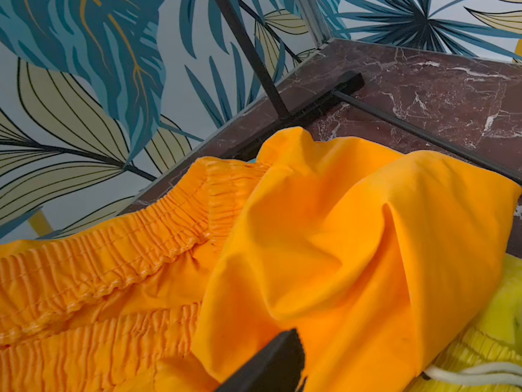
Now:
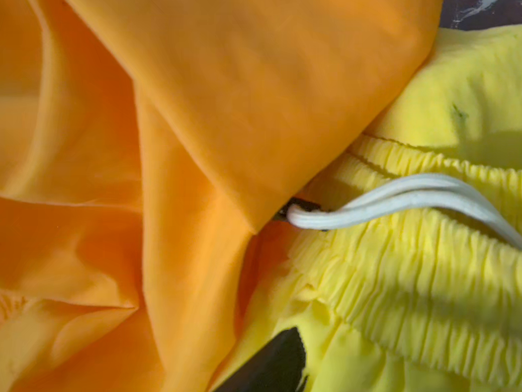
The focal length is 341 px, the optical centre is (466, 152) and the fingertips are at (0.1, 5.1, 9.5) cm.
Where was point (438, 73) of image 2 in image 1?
[508, 294]
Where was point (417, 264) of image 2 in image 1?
out of view
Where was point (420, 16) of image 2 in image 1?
[502, 257]
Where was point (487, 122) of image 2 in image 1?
out of view
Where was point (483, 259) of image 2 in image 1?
out of view
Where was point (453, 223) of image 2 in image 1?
out of view
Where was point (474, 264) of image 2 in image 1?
out of view
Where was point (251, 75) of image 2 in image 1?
[443, 286]
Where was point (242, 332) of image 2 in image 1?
out of view
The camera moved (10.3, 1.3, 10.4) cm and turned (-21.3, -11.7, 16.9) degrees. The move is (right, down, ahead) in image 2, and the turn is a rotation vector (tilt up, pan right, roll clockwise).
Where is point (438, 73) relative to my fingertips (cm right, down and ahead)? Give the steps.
Same point in image 1: (508, 294)
Lens distortion: small
Without the rotation = (508, 294) rotated by (21.3, 11.7, -16.9) degrees = (597, 137)
Shift in x = 597 - 438 = 159 px
Pixels from centre = 597 - 466 = 131 px
Depth = (focal length * move right - pixels from centre * move ahead) / shift = (341 * 10.3 - 131 * 10.4) / 159 = (3512.3 - 1362.4) / 159 = 2149.9 / 159 = 13.5 cm
Right of the camera ≈ -1.1 cm
Down from the camera ≈ -2.9 cm
From the fingertips = (right, down, depth) - fingertips = (-1.1, -2.9, 13.5) - (0.1, 5.1, 9.5) = (-1.2, -8.0, 4.0) cm
Between the fingers? no
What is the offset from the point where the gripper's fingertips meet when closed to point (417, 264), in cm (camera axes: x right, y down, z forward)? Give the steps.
Same point in image 1: out of view, so can't triangulate
Depth by eye ≈ 10.1 cm
Right of the camera ≈ -1.5 cm
Down from the camera ≈ 3.1 cm
From the fingertips = (right, down, depth) - fingertips = (-1.5, 3.1, 10.1) - (0.1, 5.1, 9.5) = (-1.6, -2.0, 0.6) cm
Between the fingers? maybe
